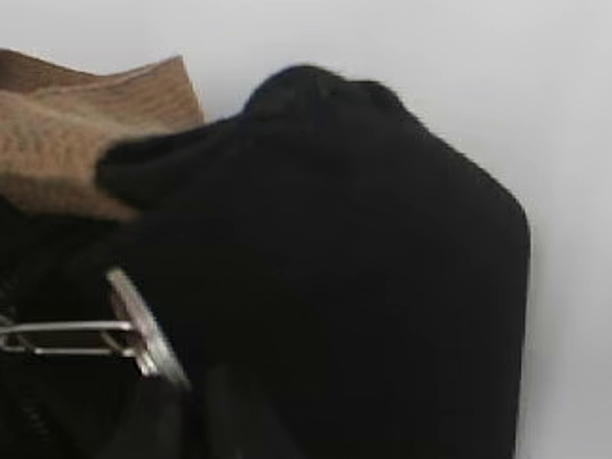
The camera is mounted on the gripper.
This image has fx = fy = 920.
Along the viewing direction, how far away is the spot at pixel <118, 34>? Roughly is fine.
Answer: Along the camera's viewing axis, the spot at pixel <118, 34> is 14 inches out.
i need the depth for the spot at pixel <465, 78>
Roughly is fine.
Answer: Seen from the camera, the spot at pixel <465, 78> lies at a depth of 12 inches.
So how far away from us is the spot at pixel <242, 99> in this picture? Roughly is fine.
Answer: The camera's distance to the spot at pixel <242, 99> comes out to 13 inches.
